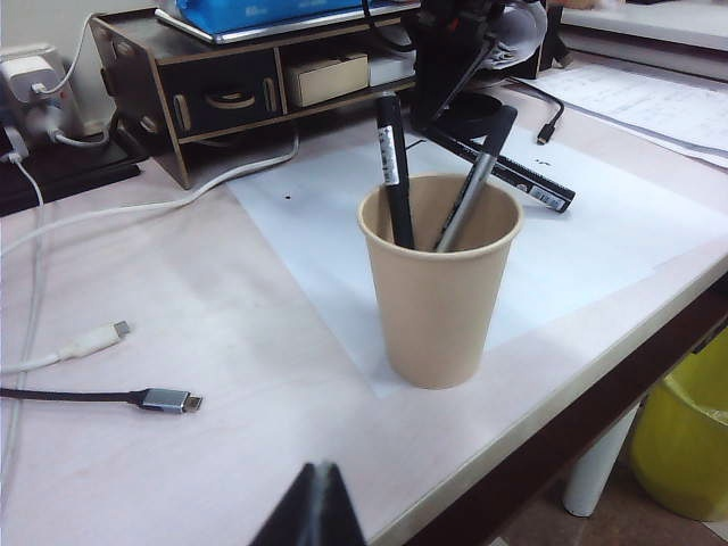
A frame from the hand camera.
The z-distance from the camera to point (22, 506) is 22.6cm.
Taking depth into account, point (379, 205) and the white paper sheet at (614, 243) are 20.6cm apart.
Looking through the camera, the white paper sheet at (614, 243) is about 37.0cm away.
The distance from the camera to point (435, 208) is 27.0cm.
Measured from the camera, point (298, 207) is 43.2cm away.
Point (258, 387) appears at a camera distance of 27.6cm.
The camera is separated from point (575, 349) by 28.9cm.
